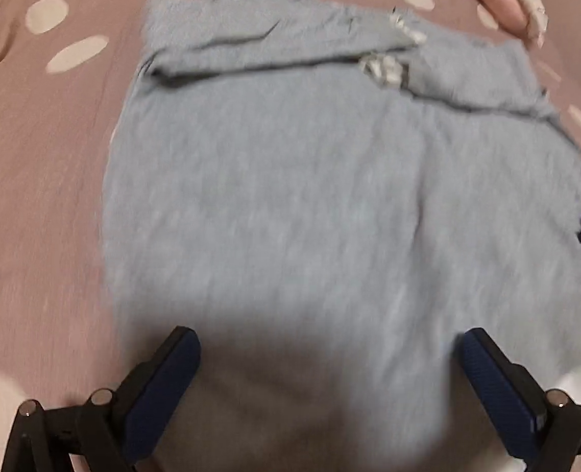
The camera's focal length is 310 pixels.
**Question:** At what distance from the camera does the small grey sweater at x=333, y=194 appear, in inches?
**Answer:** Roughly 5.9in from the viewpoint.

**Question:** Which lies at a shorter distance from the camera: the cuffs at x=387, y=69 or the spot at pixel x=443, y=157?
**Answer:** The nearer one is the spot at pixel x=443, y=157.

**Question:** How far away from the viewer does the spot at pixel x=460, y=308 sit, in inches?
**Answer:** Close to 5.0in.

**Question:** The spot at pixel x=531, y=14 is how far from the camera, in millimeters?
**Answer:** 346mm or so.

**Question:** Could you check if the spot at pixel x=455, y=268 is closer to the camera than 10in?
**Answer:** Yes.

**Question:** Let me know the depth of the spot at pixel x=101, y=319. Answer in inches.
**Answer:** About 4.2in from the camera.

